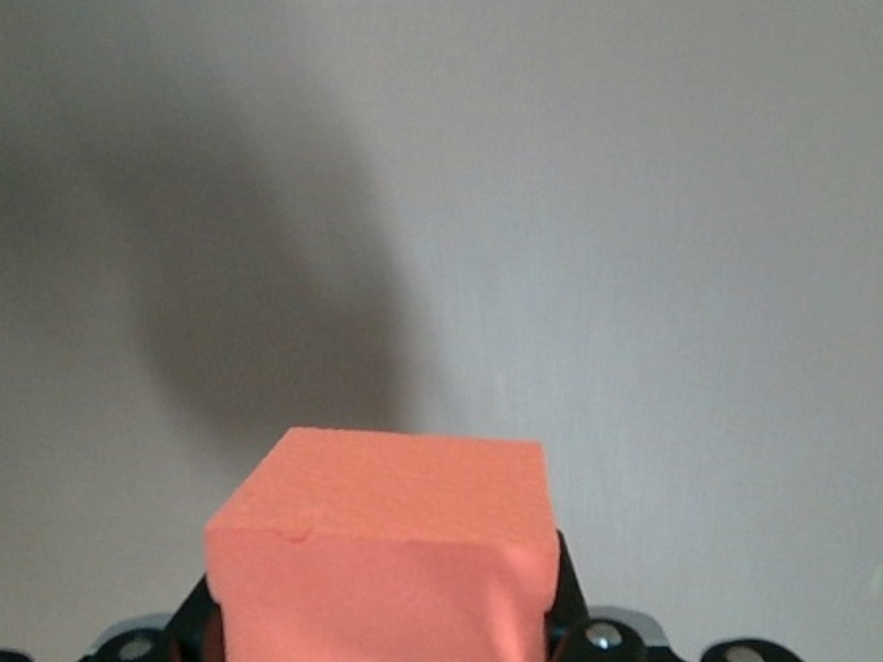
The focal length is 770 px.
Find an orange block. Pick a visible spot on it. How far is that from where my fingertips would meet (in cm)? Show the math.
Where the fingertips would meet: pixel (395, 562), depth ≈ 16.4 cm
Orange block: pixel (383, 566), depth ≈ 12.1 cm
Ahead = object depth - fingertip depth = 12.1 - 16.4 = -4.3 cm
Right of the fingertips ≈ 0.1 cm
Down from the fingertips ≈ -1.5 cm
Distance = √(ahead² + right² + down²) = √((-4.3)² + 0.1² + (-1.5)²) = 4.6 cm
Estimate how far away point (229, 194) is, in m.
0.257
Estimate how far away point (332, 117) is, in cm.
25.8
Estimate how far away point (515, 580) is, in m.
0.120
